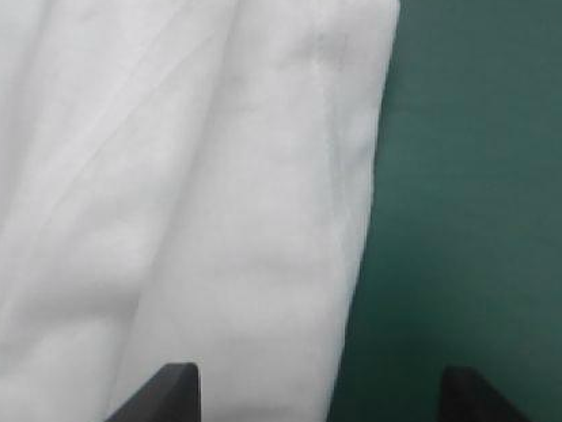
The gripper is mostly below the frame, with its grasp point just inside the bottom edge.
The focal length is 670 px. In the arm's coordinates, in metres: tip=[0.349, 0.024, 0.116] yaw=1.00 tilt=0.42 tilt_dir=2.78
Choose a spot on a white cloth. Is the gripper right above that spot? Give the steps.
White cloth: pixel (126, 132)
Where the gripper would land: (327, 388)
Gap right in the image ≈ -0.051 m
Gap up in the image ≈ 0.060 m
Image right, in the arm's axes = (cos(yaw), sin(yaw)) = (cos(1.00), sin(1.00)) = (0.540, 0.841)
Image up, in the arm's axes = (-sin(yaw), cos(yaw)) = (-0.841, 0.540)
Move = gap right * image right + gap up * image up = -0.051 * (0.540, 0.841) + 0.060 * (-0.841, 0.540) = (-0.078, -0.010) m
New position = tip + move = (0.349, 0.024) + (-0.078, -0.010) = (0.271, 0.014) m
Length of the move = sqrt((-0.078)^2 + (-0.010)^2) = 0.079 m
Lined up (within 0.02 m)? 0.079 >= 0.02, so no
